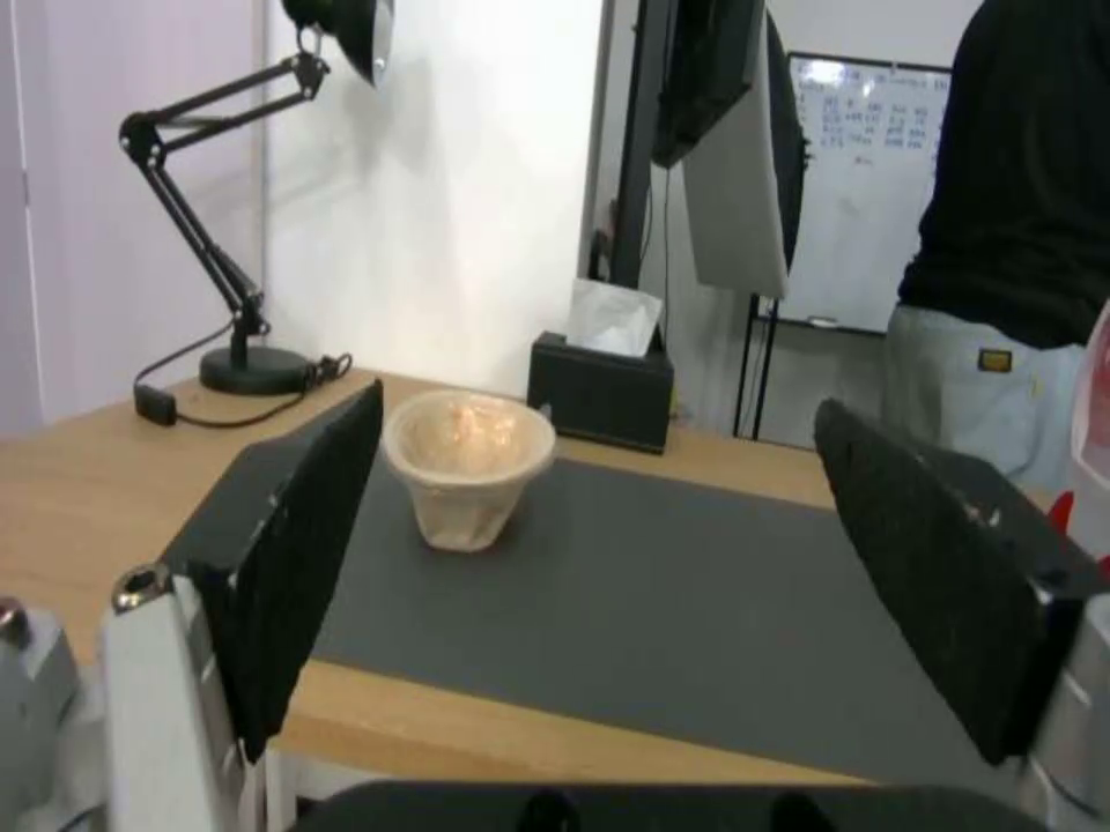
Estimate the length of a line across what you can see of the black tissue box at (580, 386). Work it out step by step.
Actual size ≈ 19.5 cm
Opposite edges: (528, 382), (671, 394)
Apparent size = √((671 − 528)² + (394 − 382)²) = 144 px
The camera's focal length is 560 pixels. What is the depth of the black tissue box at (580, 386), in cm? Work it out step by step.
Distance = focal length × actual size ÷ apparent size = 560 × 19.5 ÷ 144 = 75.8 cm
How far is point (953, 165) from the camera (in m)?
1.121
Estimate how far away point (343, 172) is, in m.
0.916
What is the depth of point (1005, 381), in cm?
104.4
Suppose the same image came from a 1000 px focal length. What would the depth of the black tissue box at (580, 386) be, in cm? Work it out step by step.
Distance = focal length × actual size ÷ apparent size = 1000 × 19.5 ÷ 144 = 135.4 cm
